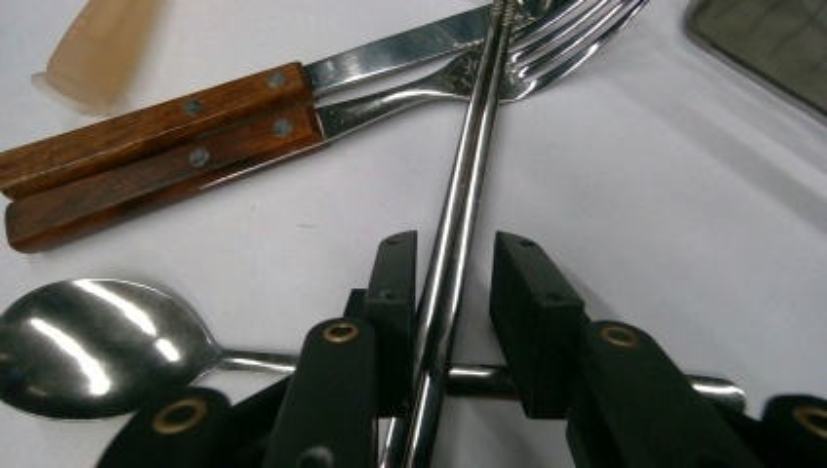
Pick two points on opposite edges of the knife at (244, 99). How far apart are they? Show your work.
Physical size ≈ 1.3 cm
Edge pixels: (239, 80), (250, 118)
Size in the image = sqrt((250 - 239)^2 + (118 - 80)^2) = 40 px
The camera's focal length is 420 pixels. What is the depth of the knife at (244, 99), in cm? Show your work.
Depth = focal length * physical size / size in the image = 420 * 1.3 / 40 = 13.7 cm
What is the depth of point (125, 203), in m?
0.12
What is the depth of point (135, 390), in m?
0.11
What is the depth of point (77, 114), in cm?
14.9
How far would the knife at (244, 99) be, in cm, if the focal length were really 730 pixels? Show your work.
Depth = focal length * physical size / size in the image = 730 * 1.3 / 40 = 23.7 cm
